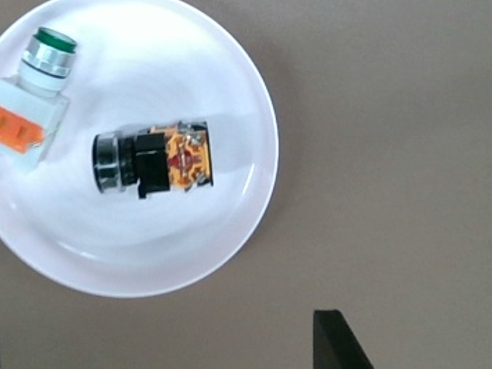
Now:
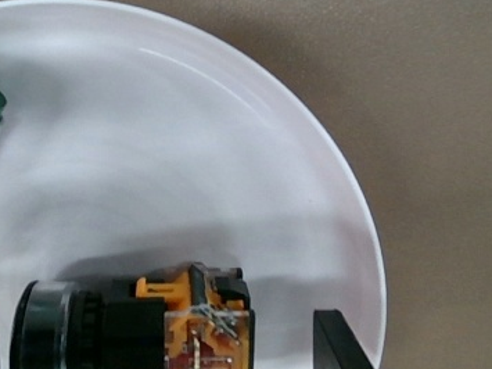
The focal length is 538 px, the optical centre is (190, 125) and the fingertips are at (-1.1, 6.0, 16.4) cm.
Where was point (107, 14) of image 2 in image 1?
out of view
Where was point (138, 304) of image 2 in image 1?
[151, 135]
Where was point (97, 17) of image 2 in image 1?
out of view
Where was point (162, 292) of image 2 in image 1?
[164, 130]
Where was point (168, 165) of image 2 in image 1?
[162, 70]
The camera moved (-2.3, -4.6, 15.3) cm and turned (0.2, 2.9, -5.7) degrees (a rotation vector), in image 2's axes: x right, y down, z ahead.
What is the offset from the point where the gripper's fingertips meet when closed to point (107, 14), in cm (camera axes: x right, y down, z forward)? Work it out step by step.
Match in image 1: out of view, so can't triangulate
Estimated depth ≈ 14.8 cm
Right of the camera = (x - centre x) × depth / focal length = (107 - 190) × 14.8 / 538 = -2.3 cm
Down from the camera = (y - centre y) × depth / focal length = (14 - 125) × 14.8 / 538 = -3.1 cm
From the fingertips = (right, down, depth) - fingertips = (-2.3, -3.1, 14.8) - (-1.1, 6.0, 16.4) = (-1.2, -9.1, -1.6) cm
Between the fingers? no
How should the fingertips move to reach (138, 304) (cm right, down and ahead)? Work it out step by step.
Match in image 1: (151, 135)
Lens distortion: small
Without the rotation = (151, 135) rotated by (-0.2, -2.9, 5.7) degrees = (123, 132)
Parallax in y = 132 - 304 = -172 px
Pixels from centre = 132 - 125 = 7 px
Depth = (focal length × move down - pixels from centre × move ahead) / parallax = (538 × (-4.6) - 7 × 15.3) / (-172) = (-2474.8 - 107.1) / (-172) = -2581.9 / (-172) = 15.0 cm
Right of the camera = (x - centre x) × depth / focal length = (138 - 190) × 15.0 / 538 = -1.4 cm
Down from the camera = (y - centre y) × depth / focal length = (304 - 125) × 15.0 / 538 = 5.0 cm
From the fingertips = (right, down, depth) - fingertips = (-1.4, 5.0, 15.0) - (-1.1, 6.0, 16.4) = (-0.3, -1.0, -1.4) cm
Between the fingers? maybe
